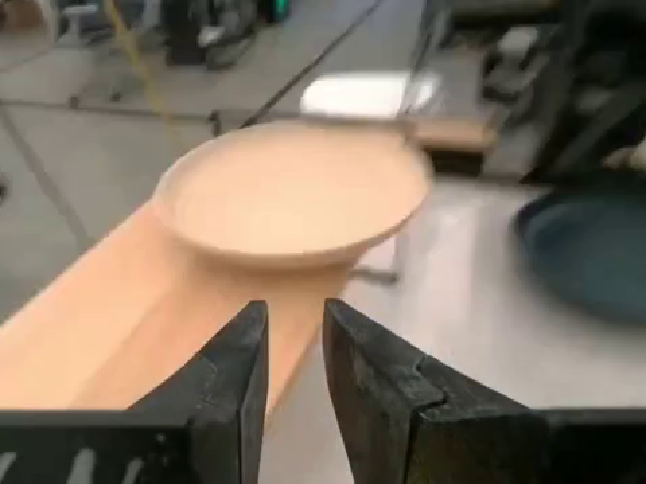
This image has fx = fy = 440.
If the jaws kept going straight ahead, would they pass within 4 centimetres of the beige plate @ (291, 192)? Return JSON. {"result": true}
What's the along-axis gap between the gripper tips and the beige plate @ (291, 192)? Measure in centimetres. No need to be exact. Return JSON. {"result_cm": 25}
